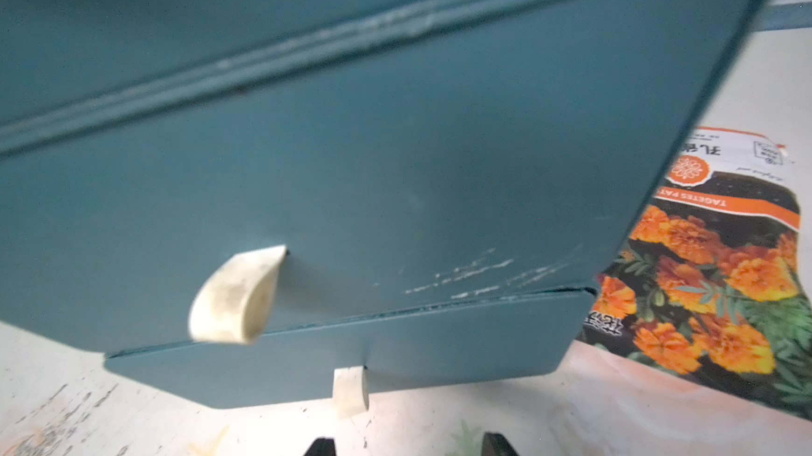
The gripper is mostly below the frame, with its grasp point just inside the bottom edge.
### The orange marigold seed packet at column 722, row 294: left or right of the hand?
right

### In the gripper's own frame, where vertically is the orange marigold seed packet at column 722, row 294 compared with the gripper's line of pointing?
0.6 cm up

### how far do the fingers have to go forward to get to the orange marigold seed packet at column 722, row 294
7.5 cm

